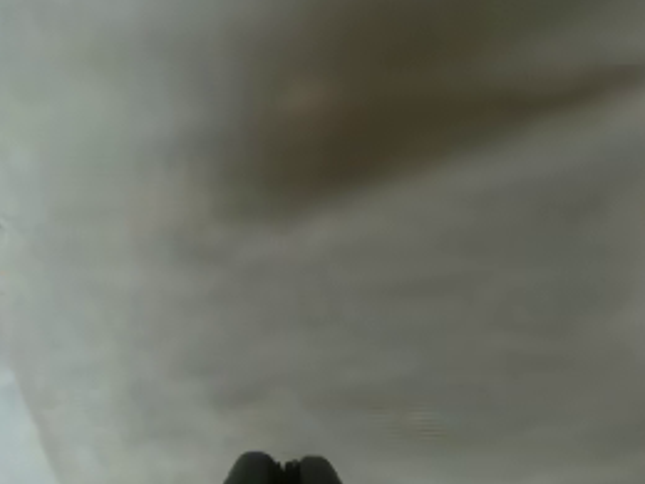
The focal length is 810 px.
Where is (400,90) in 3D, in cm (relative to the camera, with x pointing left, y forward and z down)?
(-1.4, 14.9, -2.8)

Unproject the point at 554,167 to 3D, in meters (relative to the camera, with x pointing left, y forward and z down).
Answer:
(-0.043, 0.152, -0.014)

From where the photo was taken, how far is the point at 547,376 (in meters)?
0.168

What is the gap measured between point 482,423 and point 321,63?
82mm

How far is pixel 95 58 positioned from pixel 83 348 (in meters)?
0.066

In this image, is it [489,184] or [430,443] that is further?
[430,443]

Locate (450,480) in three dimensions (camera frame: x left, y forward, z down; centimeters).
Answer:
(-2.7, 17.8, 5.1)

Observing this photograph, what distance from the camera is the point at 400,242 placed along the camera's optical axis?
0.527 ft

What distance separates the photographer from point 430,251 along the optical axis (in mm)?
161

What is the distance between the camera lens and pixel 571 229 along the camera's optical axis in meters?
0.156

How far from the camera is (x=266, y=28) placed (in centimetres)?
14.7

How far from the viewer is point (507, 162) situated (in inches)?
6.00

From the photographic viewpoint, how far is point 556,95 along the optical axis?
0.147 metres

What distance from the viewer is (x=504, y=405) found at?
17.1cm

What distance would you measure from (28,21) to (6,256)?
5.3cm

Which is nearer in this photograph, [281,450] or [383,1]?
[383,1]

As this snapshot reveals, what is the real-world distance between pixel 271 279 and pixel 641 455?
8.5 centimetres

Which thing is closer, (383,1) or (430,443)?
(383,1)

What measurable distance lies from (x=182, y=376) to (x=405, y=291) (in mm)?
54

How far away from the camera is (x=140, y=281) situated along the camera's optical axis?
0.171 metres

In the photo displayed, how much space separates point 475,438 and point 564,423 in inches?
0.73
